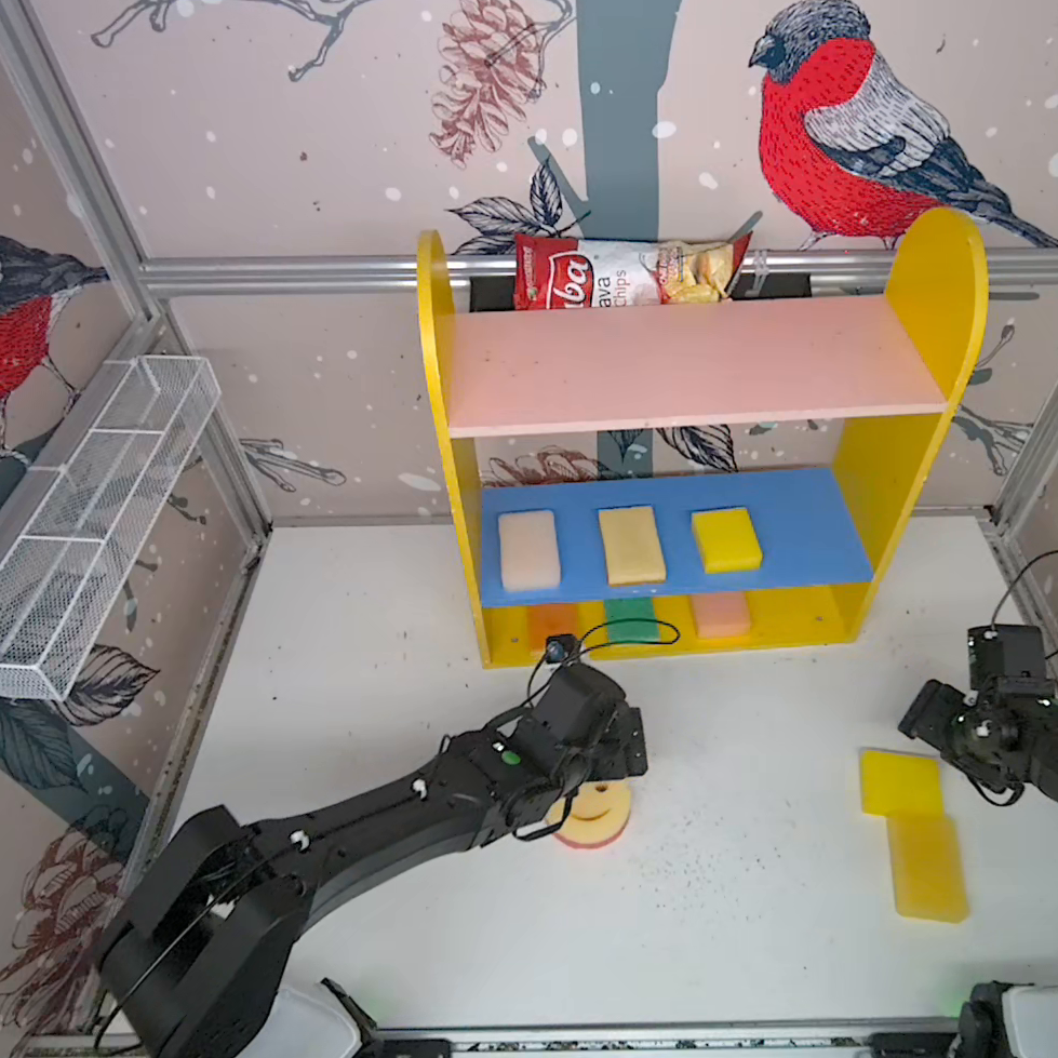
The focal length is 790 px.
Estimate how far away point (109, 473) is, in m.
0.85
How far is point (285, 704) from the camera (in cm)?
103.2
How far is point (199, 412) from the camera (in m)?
0.95
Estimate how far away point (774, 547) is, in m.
0.98
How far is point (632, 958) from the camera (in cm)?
83.1
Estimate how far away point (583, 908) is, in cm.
85.7
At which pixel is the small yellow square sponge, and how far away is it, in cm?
(727, 538), 99.7 cm
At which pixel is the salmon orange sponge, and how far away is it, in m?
(719, 615), 1.067 m
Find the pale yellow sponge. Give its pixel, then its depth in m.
(634, 552), 0.980 m
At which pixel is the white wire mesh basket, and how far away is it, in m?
(43, 613), 0.725 m
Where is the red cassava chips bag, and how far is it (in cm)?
(550, 271), 87.9 cm
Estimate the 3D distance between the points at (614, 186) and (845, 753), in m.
0.73
